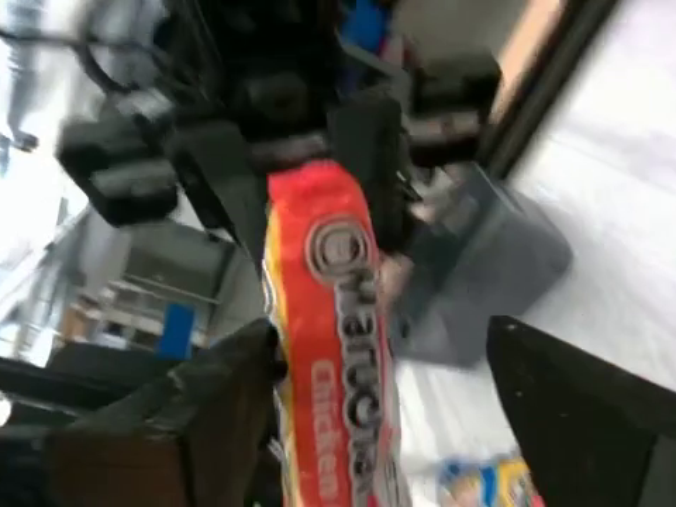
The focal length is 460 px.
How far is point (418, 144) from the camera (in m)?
0.212
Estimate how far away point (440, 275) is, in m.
0.445
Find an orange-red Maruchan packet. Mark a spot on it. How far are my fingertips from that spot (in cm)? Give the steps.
Where the fingertips would meet: pixel (379, 333), depth ≈ 10.9 cm
Orange-red Maruchan packet: pixel (338, 407), depth ≈ 10.0 cm
Forward = object depth - fingertip depth = 10.0 - 10.9 = -0.9 cm
Right of the fingertips ≈ -1.0 cm
Down from the fingertips ≈ 1.5 cm
Distance = sqrt(forward^2 + right^2 + down^2) = sqrt((-0.9)^2 + (-1.0)^2 + 1.5^2) = 2.0 cm
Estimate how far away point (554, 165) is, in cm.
46.7
